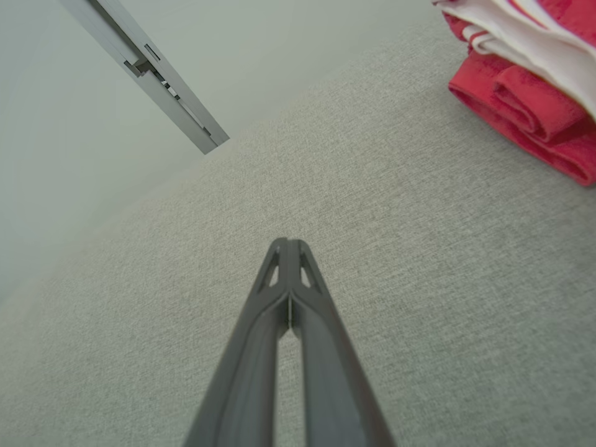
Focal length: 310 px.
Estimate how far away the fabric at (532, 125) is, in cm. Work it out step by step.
Physical size ~ 3.1 cm
Opposite edges: (518, 145), (557, 91)
Apparent size = sqrt((557 - 518)**2 + (145 - 91)**2) = 67 px
Depth = focal length * physical size / apparent size = 310 * 3.1 / 67 = 14.3 cm
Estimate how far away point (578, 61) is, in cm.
11.7
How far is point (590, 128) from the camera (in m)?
0.13
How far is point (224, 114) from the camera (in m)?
0.69
